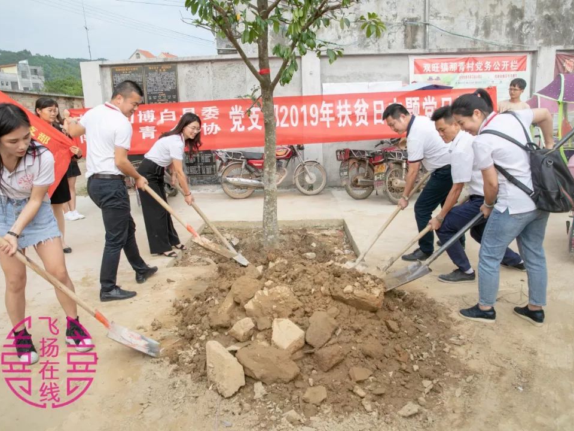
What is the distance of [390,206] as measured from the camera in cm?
666

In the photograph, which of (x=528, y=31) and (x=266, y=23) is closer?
(x=266, y=23)

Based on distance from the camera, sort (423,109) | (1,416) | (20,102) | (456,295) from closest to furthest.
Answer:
(1,416), (456,295), (423,109), (20,102)

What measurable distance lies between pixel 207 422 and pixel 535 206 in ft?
8.13

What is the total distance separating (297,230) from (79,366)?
11.1ft

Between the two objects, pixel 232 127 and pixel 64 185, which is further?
pixel 232 127

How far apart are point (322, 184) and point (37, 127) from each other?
188 inches

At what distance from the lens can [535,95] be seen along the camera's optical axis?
17.0 feet

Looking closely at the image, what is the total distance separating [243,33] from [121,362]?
2576 millimetres

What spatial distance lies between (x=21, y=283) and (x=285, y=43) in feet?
24.8

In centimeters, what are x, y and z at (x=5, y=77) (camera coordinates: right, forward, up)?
(-2699, 3957, 1322)

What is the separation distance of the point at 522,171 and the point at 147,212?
11.9 feet

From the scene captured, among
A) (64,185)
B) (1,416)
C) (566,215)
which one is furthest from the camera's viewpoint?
(566,215)

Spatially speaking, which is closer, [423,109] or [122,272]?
[122,272]

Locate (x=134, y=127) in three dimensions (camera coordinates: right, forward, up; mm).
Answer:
(-2727, 7376, 1570)

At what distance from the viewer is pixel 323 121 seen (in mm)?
7312

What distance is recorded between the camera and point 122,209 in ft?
12.0

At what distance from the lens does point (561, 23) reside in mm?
9905

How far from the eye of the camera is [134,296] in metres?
3.69

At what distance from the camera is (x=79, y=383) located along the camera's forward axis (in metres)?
2.54

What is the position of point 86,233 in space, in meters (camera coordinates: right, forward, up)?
(-2.75, 5.66, -0.24)

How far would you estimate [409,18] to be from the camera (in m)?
10.1

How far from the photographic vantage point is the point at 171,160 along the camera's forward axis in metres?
4.46
